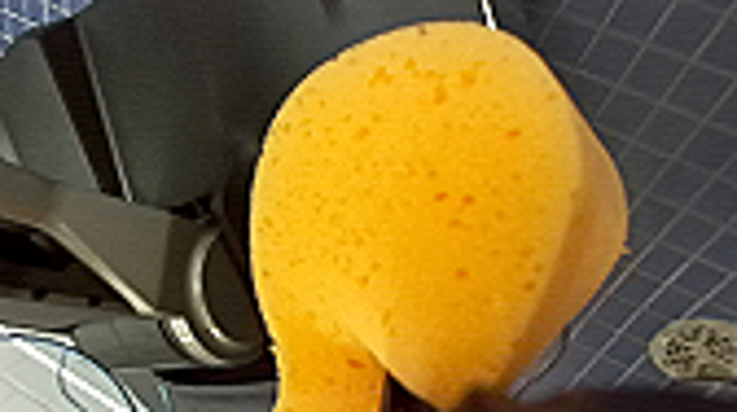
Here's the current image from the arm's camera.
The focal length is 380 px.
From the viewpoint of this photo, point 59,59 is 41.0 centimeters away.
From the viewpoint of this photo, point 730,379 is 57.4 centimeters away.
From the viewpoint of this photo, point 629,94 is 46.9 centimeters away.
